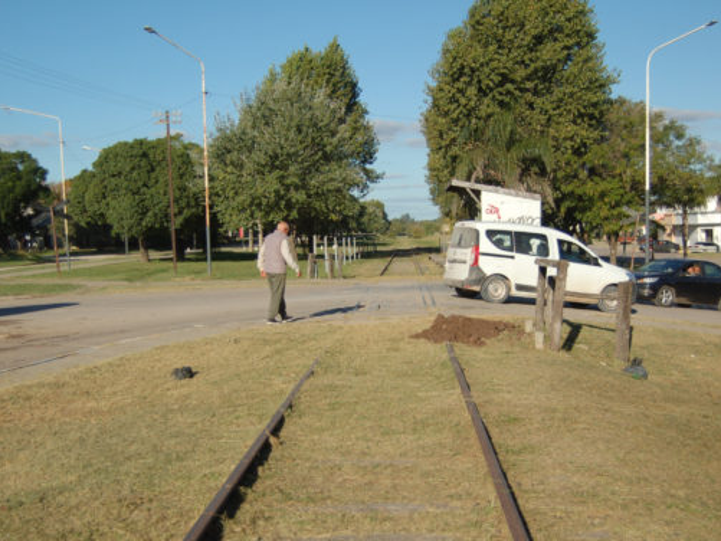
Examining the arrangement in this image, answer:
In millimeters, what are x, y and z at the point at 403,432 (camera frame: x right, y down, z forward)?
(390, 1472, 6071)

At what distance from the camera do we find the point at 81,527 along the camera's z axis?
397 centimetres

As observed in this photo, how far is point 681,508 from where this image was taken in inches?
175

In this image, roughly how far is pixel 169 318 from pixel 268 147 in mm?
18065

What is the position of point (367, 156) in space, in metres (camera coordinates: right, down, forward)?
(0.53, -8.66, 50.43)

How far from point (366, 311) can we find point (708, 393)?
26.0 feet

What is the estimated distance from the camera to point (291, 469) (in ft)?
16.7

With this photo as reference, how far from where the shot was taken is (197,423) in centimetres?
643

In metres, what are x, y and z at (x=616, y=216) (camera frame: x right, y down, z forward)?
(10.77, -2.27, 28.46)

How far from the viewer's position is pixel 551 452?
554cm

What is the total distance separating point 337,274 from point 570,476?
79.4ft

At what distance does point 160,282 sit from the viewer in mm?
27444

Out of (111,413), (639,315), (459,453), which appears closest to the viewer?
(459,453)

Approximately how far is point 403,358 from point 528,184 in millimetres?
22244

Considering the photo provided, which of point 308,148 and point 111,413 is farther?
point 308,148

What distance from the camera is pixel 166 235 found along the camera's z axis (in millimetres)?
55463

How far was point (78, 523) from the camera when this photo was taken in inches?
159

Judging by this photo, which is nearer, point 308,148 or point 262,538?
point 262,538

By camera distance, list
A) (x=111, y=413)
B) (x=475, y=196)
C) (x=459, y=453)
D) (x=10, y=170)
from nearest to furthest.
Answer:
(x=459, y=453)
(x=111, y=413)
(x=475, y=196)
(x=10, y=170)

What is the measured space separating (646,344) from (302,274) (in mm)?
21297

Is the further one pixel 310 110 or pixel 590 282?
pixel 310 110

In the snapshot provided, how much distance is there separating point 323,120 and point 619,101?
1525 centimetres

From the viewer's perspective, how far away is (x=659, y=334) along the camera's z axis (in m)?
13.0
